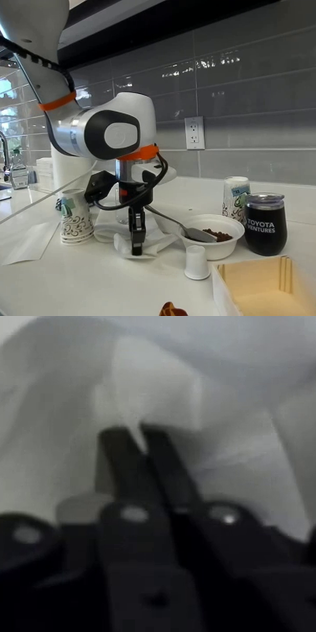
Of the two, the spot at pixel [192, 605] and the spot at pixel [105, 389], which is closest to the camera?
spot at pixel [192, 605]
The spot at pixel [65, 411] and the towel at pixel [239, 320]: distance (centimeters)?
4.2
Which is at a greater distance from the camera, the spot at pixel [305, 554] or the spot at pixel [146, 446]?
spot at pixel [146, 446]
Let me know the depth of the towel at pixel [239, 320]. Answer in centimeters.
17.0
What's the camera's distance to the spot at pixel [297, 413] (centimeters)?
18.5
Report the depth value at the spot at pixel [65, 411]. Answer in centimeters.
16.9
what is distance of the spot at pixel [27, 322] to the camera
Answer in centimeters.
15.9
